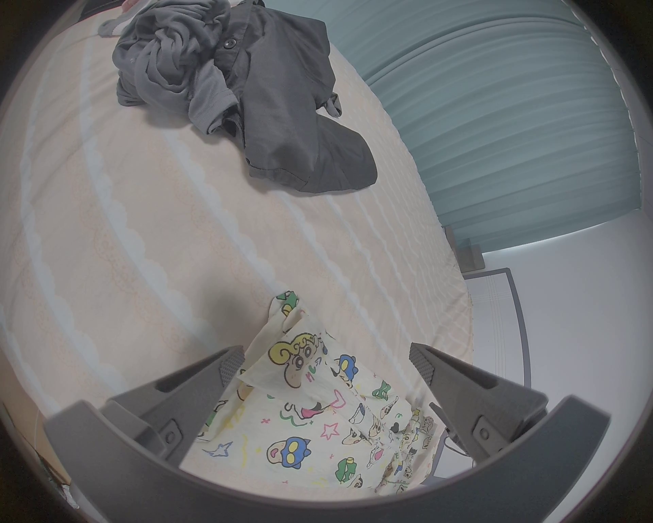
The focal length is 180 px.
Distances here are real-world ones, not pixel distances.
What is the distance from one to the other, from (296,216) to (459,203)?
1595 millimetres

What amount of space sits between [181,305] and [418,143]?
1.589 metres

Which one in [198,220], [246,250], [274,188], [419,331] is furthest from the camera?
[419,331]

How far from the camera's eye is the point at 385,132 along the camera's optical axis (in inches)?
24.66

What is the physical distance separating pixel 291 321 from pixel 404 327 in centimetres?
30.3

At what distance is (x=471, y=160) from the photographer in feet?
3.155

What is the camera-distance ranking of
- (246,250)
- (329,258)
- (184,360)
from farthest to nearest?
(329,258), (246,250), (184,360)

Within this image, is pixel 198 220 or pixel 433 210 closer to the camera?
pixel 198 220

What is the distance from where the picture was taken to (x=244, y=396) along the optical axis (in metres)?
0.104

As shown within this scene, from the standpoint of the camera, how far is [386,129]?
66.8cm

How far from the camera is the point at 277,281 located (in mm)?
172

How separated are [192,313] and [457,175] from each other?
165.8 centimetres

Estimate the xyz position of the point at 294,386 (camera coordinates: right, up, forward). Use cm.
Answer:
(-2.3, -9.0, 11.1)

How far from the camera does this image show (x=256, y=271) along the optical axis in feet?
0.523

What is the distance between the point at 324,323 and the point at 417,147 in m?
1.505

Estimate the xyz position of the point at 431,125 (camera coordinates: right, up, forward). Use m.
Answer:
(0.770, 0.992, 0.963)

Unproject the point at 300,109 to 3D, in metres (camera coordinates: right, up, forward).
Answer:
(-0.025, 0.156, 0.145)

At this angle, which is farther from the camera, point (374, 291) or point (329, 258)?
point (374, 291)

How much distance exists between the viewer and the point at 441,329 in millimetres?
565

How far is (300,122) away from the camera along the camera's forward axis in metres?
0.148

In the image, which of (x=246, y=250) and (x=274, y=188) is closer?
(x=246, y=250)

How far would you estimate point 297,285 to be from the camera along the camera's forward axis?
18.6cm

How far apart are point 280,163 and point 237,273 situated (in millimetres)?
111
